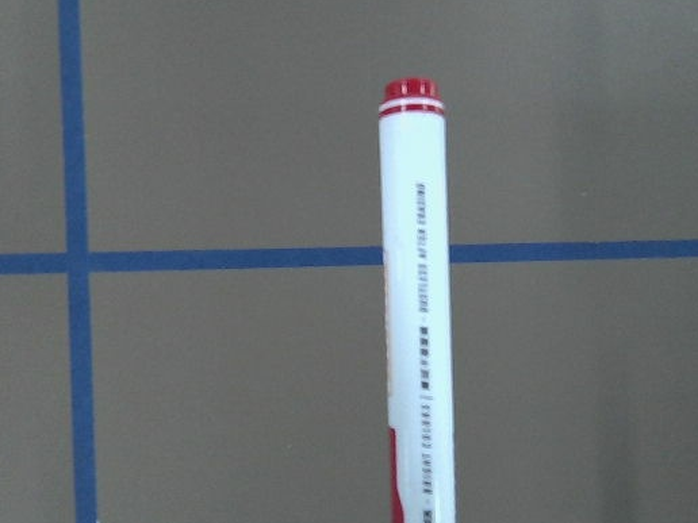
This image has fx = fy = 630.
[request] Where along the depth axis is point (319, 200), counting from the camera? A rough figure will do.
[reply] approximately 33 cm
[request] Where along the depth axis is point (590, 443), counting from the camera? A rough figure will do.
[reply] approximately 34 cm
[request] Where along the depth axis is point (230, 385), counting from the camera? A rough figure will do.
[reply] approximately 32 cm
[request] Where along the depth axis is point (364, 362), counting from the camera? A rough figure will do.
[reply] approximately 33 cm
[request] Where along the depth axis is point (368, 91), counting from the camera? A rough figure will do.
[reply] approximately 33 cm
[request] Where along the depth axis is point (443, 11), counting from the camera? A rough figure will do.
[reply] approximately 34 cm
